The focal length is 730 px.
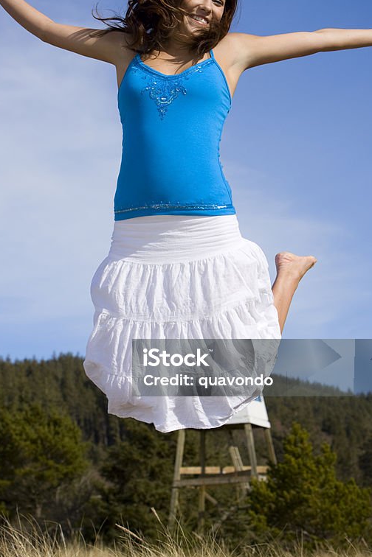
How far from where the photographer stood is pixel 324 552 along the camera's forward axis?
39.7 feet

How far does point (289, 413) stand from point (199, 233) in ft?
147

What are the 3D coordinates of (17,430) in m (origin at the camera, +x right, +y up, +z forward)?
(-8.21, -7.40, 35.87)

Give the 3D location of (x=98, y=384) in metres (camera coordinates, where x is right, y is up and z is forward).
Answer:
(-0.40, -0.49, 3.37)

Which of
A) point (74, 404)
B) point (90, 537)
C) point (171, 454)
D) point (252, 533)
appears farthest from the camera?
point (74, 404)

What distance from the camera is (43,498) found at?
122 feet

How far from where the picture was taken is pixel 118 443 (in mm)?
33223

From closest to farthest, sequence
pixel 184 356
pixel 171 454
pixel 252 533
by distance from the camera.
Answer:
pixel 184 356
pixel 252 533
pixel 171 454

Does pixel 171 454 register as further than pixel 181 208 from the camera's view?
Yes

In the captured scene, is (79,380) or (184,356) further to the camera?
(79,380)

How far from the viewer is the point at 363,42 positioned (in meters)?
3.78

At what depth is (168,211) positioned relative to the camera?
10.8 ft

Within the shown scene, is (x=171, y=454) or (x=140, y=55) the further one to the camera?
(x=171, y=454)

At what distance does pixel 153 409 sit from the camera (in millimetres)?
3279

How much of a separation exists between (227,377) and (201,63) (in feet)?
4.84

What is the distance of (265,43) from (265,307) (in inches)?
52.5

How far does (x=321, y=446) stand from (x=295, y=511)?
13.0 feet

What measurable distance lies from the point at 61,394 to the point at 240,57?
61153 millimetres

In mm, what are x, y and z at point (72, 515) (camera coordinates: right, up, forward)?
(-5498, -11493, 35990)

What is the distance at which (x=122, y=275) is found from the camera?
11.1ft

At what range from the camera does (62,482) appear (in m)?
37.6

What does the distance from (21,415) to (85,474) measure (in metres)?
4.52

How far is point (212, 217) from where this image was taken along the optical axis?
3361 mm
